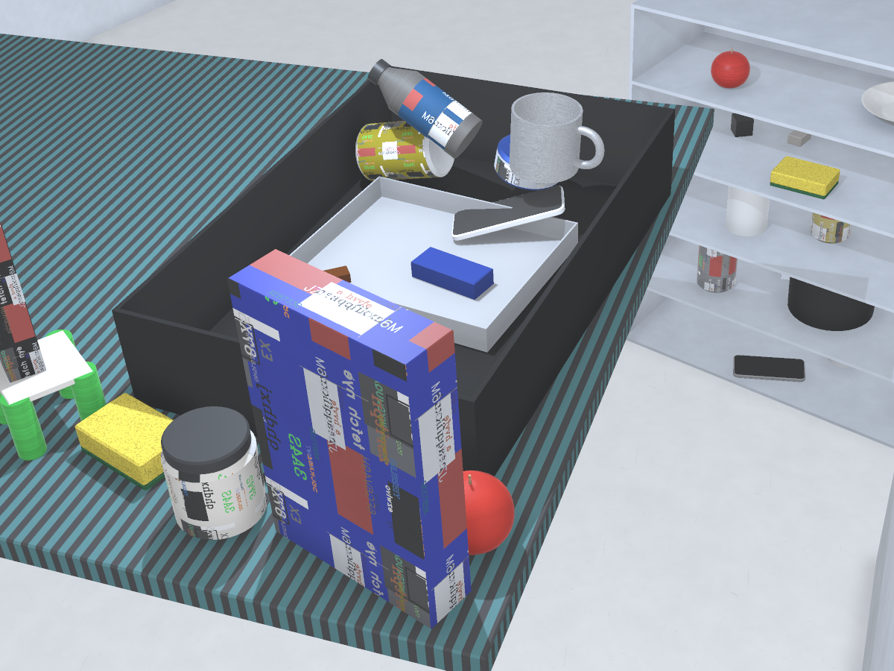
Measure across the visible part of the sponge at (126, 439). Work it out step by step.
Actual size ~ 7.4 cm
Opposite edges: (109, 468), (148, 405)
Size in the image = sqrt((148 - 109)**2 + (468 - 405)**2) = 74 px
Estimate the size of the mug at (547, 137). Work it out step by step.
Actual size ~ 10.5 cm
Opposite edges: (510, 137), (600, 137)
Size in the image = 600 - 510 = 90 px
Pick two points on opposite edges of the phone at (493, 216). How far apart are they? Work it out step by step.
Actual size ~ 14.0 cm
Opposite edges: (452, 227), (563, 198)
Size in the image = sqrt((563 - 452)**2 + (227 - 198)**2) = 115 px
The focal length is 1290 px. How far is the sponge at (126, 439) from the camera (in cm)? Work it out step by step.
Depth = focal length * actual size / size in the image = 1290 * 7.4 / 74 = 129.0 cm
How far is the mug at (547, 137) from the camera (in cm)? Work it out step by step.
Depth = focal length * actual size / size in the image = 1290 * 10.5 / 90 = 150.5 cm
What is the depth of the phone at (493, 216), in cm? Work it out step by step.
Depth = focal length * actual size / size in the image = 1290 * 14.0 / 115 = 157.0 cm
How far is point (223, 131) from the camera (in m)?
1.859
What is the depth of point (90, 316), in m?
1.503
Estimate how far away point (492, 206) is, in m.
1.590
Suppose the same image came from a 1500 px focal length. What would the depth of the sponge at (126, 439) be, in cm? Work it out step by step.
Depth = focal length * actual size / size in the image = 1500 * 7.4 / 74 = 150.0 cm
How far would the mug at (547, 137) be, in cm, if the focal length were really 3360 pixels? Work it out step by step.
Depth = focal length * actual size / size in the image = 3360 * 10.5 / 90 = 392.0 cm
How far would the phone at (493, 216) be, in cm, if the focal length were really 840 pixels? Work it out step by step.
Depth = focal length * actual size / size in the image = 840 * 14.0 / 115 = 102.3 cm
